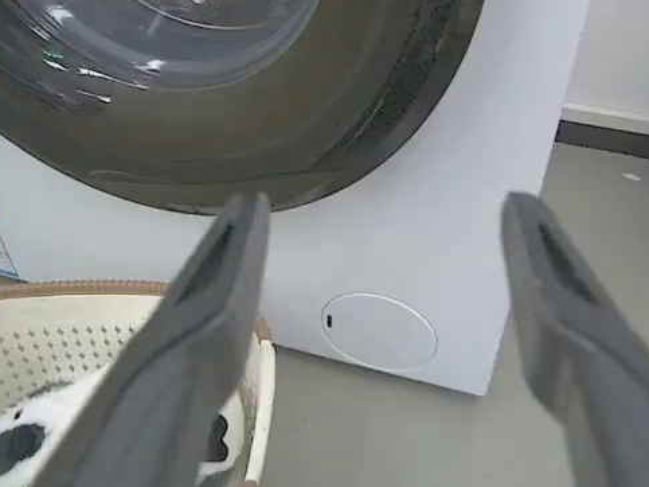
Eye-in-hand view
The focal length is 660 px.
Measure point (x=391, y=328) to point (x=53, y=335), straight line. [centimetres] 30.8
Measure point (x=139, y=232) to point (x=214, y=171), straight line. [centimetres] 17.1
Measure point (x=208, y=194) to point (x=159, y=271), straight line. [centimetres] 17.8
